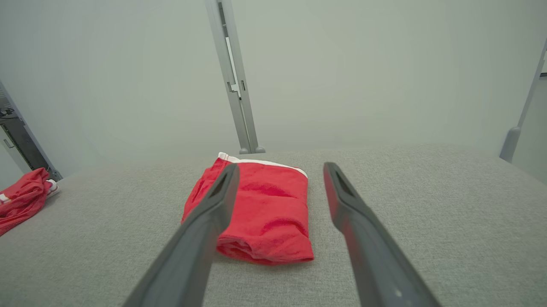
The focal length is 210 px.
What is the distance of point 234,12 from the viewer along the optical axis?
650 millimetres

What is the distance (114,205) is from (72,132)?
0.82 meters

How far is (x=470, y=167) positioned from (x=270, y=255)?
364mm

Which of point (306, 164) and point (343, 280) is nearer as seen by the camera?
point (343, 280)

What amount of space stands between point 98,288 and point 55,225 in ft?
0.69

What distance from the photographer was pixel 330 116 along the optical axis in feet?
2.50

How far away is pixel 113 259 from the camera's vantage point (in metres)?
0.26

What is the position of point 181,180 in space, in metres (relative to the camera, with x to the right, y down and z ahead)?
(-0.182, 0.057, 0.422)

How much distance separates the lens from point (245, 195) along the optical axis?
26.8 centimetres

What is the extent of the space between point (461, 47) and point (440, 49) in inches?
2.48

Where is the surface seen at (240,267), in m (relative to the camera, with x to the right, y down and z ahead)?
(-0.036, 0.128, 0.231)

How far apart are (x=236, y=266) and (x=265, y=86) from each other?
0.62 meters

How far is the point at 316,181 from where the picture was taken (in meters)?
0.35

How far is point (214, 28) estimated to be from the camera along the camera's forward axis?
0.68 m

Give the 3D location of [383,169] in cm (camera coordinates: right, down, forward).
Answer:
(19.0, 3.1, 36.1)

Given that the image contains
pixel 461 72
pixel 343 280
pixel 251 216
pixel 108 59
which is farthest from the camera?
pixel 108 59

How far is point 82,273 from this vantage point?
253mm

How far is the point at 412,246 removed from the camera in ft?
0.74

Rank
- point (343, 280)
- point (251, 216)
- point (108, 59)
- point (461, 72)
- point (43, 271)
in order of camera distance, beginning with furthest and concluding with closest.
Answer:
point (108, 59), point (461, 72), point (43, 271), point (251, 216), point (343, 280)

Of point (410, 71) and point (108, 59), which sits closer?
point (410, 71)

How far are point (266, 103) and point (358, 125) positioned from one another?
1.138ft

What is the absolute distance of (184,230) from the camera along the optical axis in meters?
0.07

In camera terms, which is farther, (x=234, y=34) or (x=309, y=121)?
(x=309, y=121)
